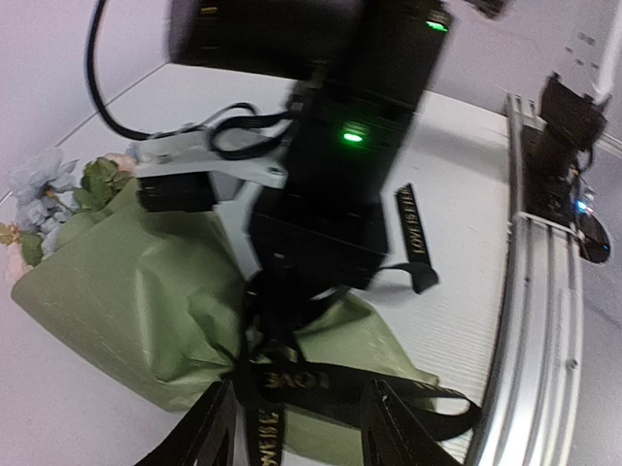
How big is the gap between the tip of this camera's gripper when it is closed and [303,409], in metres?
0.08

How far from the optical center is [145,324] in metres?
0.19

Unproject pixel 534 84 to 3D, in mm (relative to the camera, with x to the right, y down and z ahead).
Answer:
(409, -251, 449)

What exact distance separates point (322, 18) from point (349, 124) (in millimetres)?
52

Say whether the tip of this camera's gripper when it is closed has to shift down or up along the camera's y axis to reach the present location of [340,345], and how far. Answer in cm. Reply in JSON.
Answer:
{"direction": "down", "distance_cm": 2.8}

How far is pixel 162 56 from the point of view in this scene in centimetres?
67.8

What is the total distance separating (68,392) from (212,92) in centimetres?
50.0

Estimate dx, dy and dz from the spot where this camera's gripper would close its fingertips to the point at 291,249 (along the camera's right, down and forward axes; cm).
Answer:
(-0.5, -4.2, 5.0)

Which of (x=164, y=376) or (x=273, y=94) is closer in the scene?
(x=164, y=376)

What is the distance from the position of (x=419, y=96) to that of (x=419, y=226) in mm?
236

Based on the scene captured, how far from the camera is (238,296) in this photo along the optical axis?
0.754 feet

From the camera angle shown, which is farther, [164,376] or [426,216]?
[426,216]

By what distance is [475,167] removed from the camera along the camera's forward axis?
15.83 inches

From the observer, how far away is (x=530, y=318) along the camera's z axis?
0.842 ft

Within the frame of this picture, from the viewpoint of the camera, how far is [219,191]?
174 millimetres

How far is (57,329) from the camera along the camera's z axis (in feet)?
0.66

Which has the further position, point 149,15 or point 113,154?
point 149,15

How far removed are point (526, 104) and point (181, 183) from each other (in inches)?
23.65

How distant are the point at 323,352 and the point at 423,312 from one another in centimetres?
12.1

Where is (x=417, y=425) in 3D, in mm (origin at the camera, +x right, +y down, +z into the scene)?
(27, 47, 65)

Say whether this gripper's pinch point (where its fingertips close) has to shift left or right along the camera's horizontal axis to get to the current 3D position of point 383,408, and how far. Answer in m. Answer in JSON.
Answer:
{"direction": "right", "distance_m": 0.020}

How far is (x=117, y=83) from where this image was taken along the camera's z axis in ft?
1.94

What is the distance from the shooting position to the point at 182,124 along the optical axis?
477 millimetres

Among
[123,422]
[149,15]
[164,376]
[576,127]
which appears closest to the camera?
[164,376]

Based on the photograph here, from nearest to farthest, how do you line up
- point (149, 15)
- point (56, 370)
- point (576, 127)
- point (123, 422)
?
point (123, 422), point (56, 370), point (576, 127), point (149, 15)

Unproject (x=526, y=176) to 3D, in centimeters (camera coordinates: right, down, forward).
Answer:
(29.7, -6.8, 36.8)

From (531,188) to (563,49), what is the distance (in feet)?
0.94
